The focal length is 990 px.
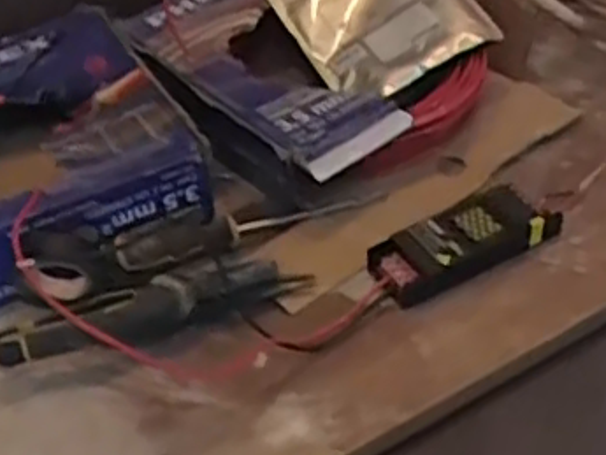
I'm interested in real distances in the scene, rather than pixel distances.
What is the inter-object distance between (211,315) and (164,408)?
0.292ft

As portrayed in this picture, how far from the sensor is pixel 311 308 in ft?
2.346

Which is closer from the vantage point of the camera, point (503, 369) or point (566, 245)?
point (503, 369)

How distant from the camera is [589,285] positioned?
0.712m

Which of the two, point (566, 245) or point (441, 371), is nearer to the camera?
point (441, 371)

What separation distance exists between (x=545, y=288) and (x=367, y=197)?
15.2 cm

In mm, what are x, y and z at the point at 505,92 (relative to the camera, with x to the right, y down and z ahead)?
(176, -118, 869)

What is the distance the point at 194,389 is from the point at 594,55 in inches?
19.94

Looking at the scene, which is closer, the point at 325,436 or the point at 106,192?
the point at 325,436

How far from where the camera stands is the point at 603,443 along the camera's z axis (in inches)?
34.77

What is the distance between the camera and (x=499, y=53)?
0.873 m

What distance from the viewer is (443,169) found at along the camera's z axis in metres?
0.800

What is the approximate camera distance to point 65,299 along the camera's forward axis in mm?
733

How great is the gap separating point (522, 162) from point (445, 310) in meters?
0.167

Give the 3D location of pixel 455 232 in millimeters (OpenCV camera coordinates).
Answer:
(112, 4, 728)

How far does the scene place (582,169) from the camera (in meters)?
0.807

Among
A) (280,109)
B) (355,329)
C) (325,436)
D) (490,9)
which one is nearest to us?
(325,436)

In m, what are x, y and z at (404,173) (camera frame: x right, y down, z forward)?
(0.080, -0.043, 0.783)

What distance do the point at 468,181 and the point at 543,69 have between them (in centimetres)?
16.4

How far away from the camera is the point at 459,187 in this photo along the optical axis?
2.642 feet

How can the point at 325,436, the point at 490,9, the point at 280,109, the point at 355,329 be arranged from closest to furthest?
the point at 325,436, the point at 355,329, the point at 280,109, the point at 490,9

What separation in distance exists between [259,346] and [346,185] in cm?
15.1

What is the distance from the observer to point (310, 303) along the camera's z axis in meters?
0.717
